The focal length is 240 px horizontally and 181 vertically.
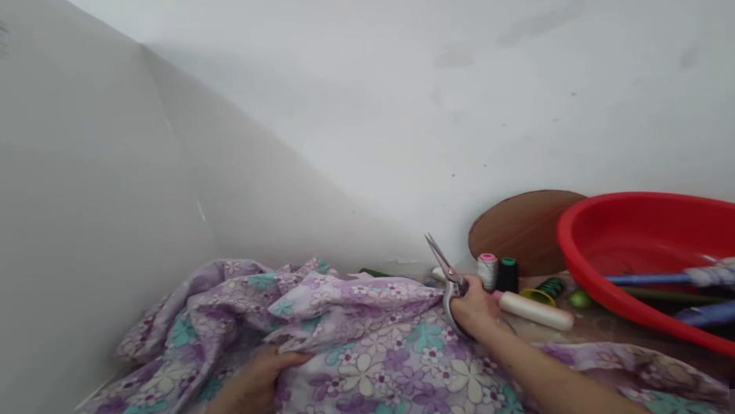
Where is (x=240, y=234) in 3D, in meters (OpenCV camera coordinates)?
(-0.383, 0.110, 0.730)

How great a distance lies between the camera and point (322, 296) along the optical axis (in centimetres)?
33.9

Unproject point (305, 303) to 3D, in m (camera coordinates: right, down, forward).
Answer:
(-0.087, 0.183, 0.334)

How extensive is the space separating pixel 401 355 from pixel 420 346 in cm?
3.6

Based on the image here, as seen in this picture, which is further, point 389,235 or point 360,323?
point 389,235

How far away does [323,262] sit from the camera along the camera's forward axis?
23.66 inches

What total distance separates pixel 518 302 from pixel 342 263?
1.461 ft

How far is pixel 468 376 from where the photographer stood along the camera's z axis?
0.953ft

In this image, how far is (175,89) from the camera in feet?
1.98

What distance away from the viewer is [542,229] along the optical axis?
54.0cm

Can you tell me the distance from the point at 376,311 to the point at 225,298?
26.6 cm

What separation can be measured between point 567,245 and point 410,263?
359mm

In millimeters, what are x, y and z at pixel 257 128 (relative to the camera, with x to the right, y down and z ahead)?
(-269, -253, 621)

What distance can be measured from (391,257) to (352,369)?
0.39 metres

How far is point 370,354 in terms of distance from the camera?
326 millimetres

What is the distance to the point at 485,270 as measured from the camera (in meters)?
0.53

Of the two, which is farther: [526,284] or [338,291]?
[526,284]

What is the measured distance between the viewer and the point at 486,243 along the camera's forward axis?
0.55m

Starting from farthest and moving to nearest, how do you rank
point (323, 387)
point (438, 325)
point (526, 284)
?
point (526, 284) > point (438, 325) > point (323, 387)

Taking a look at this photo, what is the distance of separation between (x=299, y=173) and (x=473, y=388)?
62.3cm

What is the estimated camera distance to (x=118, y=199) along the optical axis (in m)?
0.92

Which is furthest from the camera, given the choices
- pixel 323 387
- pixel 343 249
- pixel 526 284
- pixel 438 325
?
pixel 343 249

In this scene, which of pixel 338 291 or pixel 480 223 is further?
pixel 480 223
